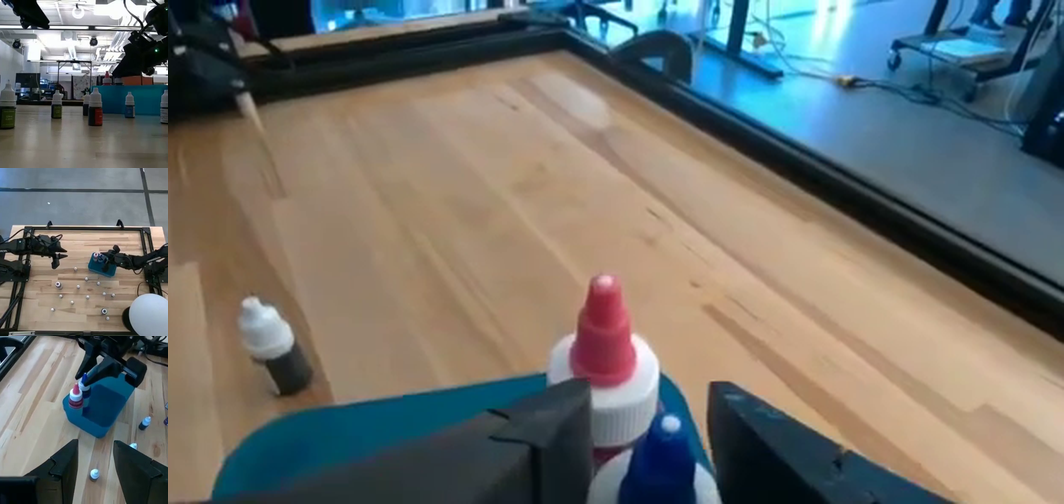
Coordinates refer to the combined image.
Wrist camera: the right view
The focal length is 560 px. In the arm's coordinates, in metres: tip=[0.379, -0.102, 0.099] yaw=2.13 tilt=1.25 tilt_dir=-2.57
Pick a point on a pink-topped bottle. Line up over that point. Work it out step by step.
Pink-topped bottle: pixel (603, 347)
Going straight down, the gripper lands at: (658, 400)
Error right in the picture ~ -0.011 m
Error up in the picture ~ 0.006 m
Picture right, in the arm's axes = (cos(yaw), sin(yaw)) = (cos(2.13), sin(2.13)) = (-0.531, 0.848)
Picture up, in the arm's axes = (-sin(yaw), cos(yaw)) = (-0.848, -0.531)
Move = error right * picture right + error up * picture up = -0.011 * (-0.531, 0.848) + 0.006 * (-0.848, -0.531) = (0.001, -0.013) m
Goal = tip + move = (0.379, -0.102) + (0.001, -0.013) = (0.380, -0.115) m
Length of the move = sqrt(0.001**2 + (-0.013)**2) = 0.013 m
Lined up already (within 0.02 m)? 0.013 < 0.02, so yes
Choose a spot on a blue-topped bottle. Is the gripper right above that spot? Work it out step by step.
Blue-topped bottle: pixel (657, 496)
Going straight down, the gripper lands at: (658, 400)
Error right in the picture ~ -0.002 m
Error up in the picture ~ -0.024 m
Picture right, in the arm's axes = (cos(yaw), sin(yaw)) = (cos(2.13), sin(2.13)) = (-0.531, 0.848)
Picture up, in the arm's axes = (-sin(yaw), cos(yaw)) = (-0.848, -0.531)
Move = error right * picture right + error up * picture up = -0.002 * (-0.531, 0.848) + (-0.024) * (-0.848, -0.531) = (0.021, 0.011) m
Goal = tip + move = (0.379, -0.102) + (0.021, 0.011) = (0.400, -0.091) m
Length of the move = sqrt(0.021**2 + 0.011**2) = 0.024 m
Lined up (within 0.02 m)? 0.024 >= 0.02, so no
